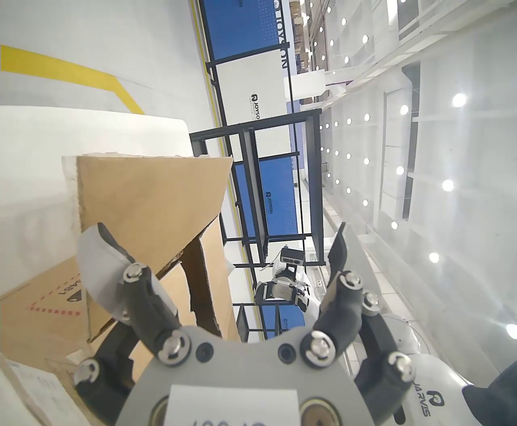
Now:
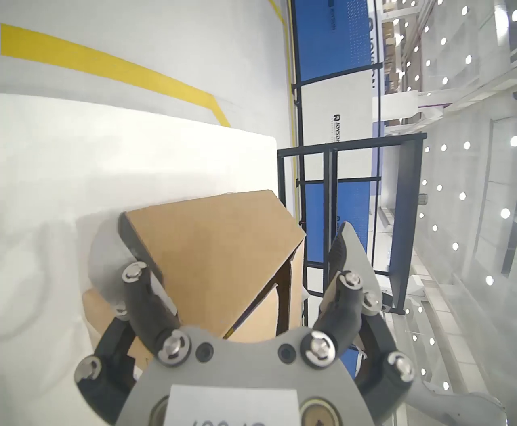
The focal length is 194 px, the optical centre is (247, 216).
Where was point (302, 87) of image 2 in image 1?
[217, 66]
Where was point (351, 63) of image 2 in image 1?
[262, 43]
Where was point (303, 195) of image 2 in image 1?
[235, 177]
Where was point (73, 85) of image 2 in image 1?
out of view
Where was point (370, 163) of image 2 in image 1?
[289, 140]
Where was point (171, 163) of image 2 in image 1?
[50, 159]
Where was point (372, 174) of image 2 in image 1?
[291, 150]
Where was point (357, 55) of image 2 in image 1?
[268, 34]
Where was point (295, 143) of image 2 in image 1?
[218, 124]
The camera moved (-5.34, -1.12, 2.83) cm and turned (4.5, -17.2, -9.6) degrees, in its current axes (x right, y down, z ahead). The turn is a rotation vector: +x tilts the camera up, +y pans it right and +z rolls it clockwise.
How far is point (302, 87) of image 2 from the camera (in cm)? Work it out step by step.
In image 1: (217, 66)
Lens distortion: too large to triangulate
Depth by eye: about 260.2 cm
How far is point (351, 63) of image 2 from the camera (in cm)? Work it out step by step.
In image 1: (262, 43)
Lens distortion: too large to triangulate
Depth by eye: about 226.5 cm
